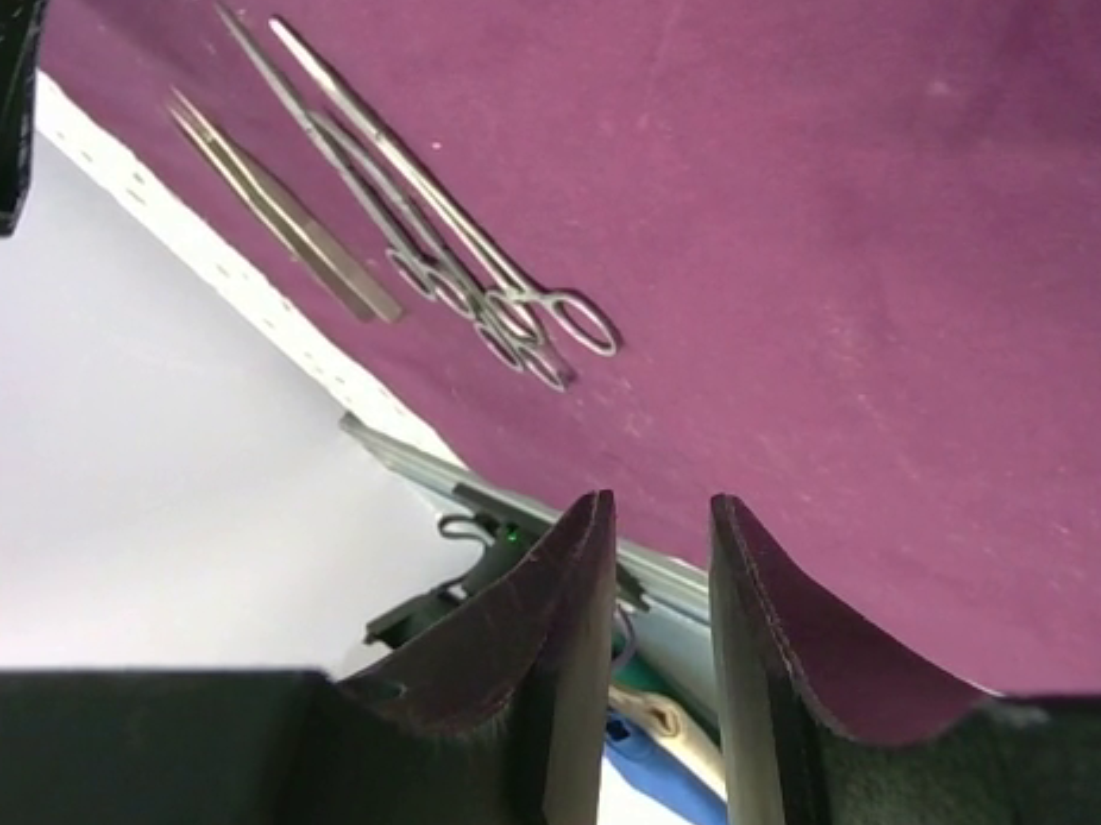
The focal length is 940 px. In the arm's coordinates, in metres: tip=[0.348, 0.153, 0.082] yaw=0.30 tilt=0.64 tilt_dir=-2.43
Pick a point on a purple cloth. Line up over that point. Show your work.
Purple cloth: at (964, 148)
Where the gripper would land: (875, 205)
Offset right in the image ≈ 0.011 m
Offset up in the image ≈ 0.024 m
Image right, in the arm's axes = (cos(yaw), sin(yaw)) = (cos(0.30), sin(0.30)) = (0.955, 0.296)
Image up, in the arm's axes = (-sin(yaw), cos(yaw)) = (-0.296, 0.955)
Move = offset right × image right + offset up × image up = 0.011 × (0.955, 0.296) + 0.024 × (-0.296, 0.955) = (0.003, 0.026) m
Goal = tip + move = (0.348, 0.153) + (0.003, 0.026) = (0.351, 0.179) m
Length of the move = √(0.003² + 0.026²) = 0.026 m
Lined up to begin with (within 0.02 m)? 0.026 ≥ 0.02, so no
